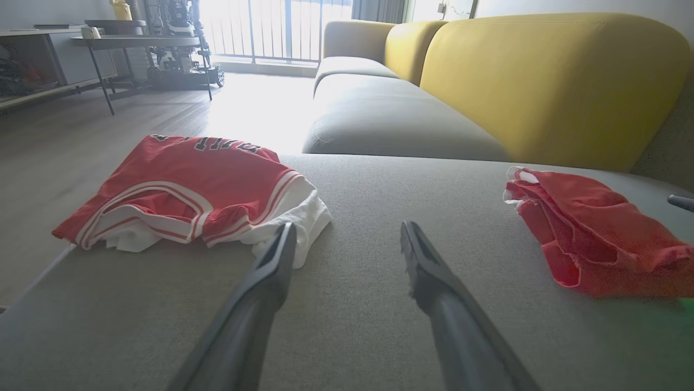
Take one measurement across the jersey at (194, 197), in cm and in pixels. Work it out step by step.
True size ~ 27.0 cm
Edge pixels: (99, 189), (326, 208)
Size in pixels = sqrt((326 - 99)**2 + (208 - 189)**2) = 228 px
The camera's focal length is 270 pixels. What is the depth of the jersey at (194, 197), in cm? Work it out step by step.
Distance = focal length * true size / size in pixels = 270 * 27.0 / 228 = 32.0 cm
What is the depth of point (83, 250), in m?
0.269
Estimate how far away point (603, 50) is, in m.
0.550
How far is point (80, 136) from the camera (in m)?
1.451
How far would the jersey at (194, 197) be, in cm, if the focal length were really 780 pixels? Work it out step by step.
Distance = focal length * true size / size in pixels = 780 * 27.0 / 228 = 92.4 cm
